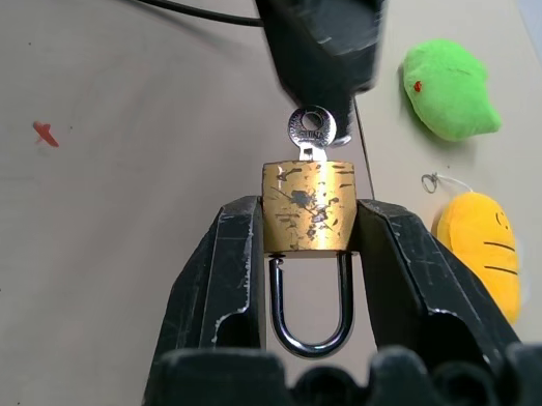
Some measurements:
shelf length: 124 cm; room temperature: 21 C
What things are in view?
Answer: Padlock with key, green plush, yellow plush, black gripper
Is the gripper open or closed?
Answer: The gripper is closed on an object held between its fingers.
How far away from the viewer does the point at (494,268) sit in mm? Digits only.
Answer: 272
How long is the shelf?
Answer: 124 cm
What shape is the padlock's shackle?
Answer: The shackle is U-shaped.
